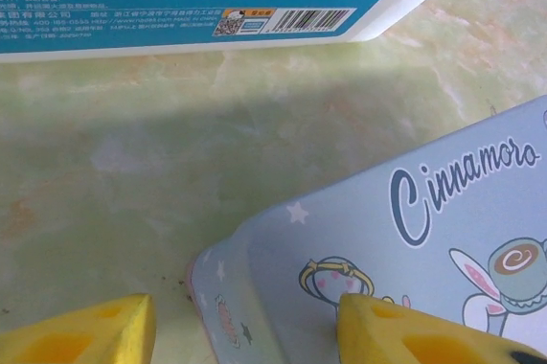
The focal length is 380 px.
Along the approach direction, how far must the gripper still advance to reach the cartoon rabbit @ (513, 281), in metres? 0.021 m.
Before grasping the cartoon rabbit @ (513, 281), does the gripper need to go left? No.
